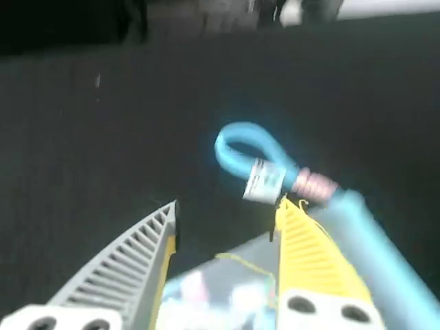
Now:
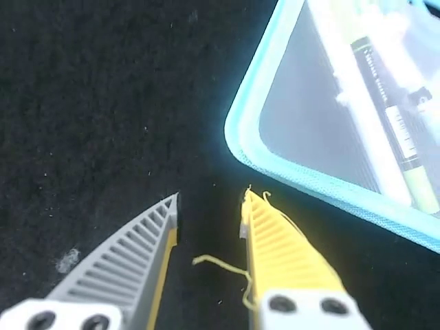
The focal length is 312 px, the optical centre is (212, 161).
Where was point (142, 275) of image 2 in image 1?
on the gripper
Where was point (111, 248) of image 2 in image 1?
on the gripper
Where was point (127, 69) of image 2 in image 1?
hidden
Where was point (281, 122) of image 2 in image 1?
[233, 266]
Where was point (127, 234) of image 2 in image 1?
on the gripper
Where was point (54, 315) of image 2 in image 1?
on the gripper
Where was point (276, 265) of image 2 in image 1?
on the gripper
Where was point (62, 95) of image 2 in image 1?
hidden
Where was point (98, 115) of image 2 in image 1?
hidden
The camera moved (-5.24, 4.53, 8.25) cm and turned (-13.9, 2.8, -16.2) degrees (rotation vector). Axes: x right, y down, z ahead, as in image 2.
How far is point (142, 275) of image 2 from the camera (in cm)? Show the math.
Match in image 1: it moves with the camera, so can't triangulate
Depth by eye ≈ 8.6 cm
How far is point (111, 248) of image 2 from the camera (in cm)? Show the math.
Match in image 1: it moves with the camera, so can't triangulate
Depth by eye ≈ 9.5 cm
